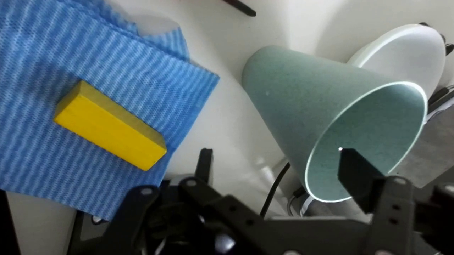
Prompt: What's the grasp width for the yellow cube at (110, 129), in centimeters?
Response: 3.5

